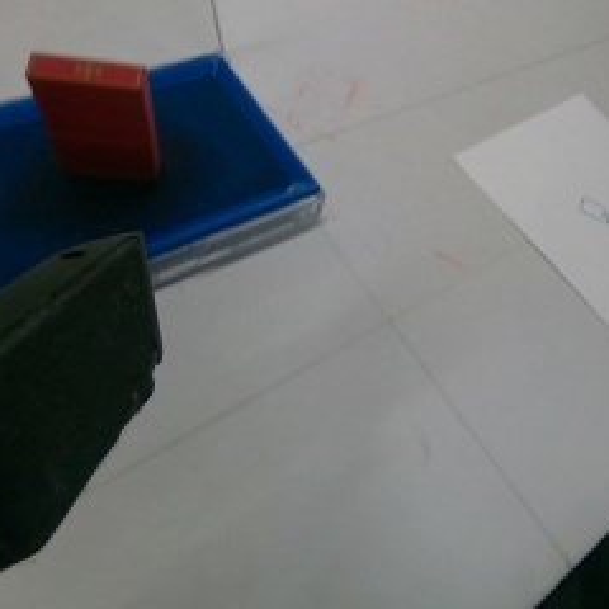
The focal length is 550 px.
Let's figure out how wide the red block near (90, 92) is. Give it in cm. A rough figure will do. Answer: 3
